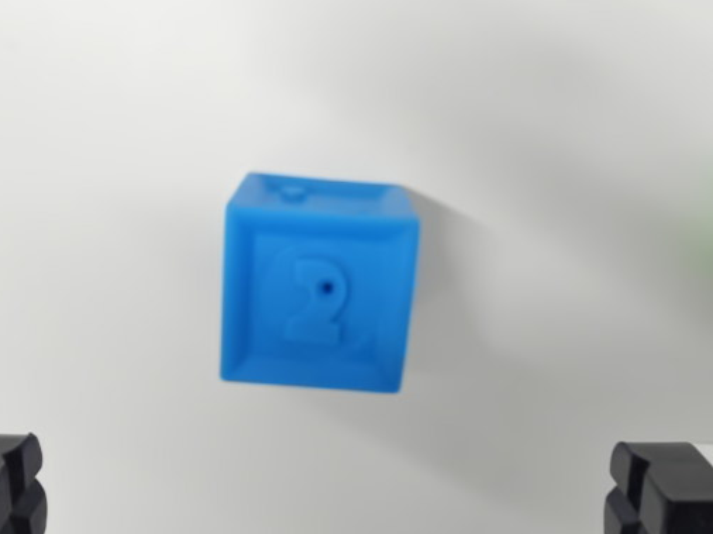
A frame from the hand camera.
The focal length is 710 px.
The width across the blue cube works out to 52 mm.
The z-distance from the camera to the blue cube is 198 mm.
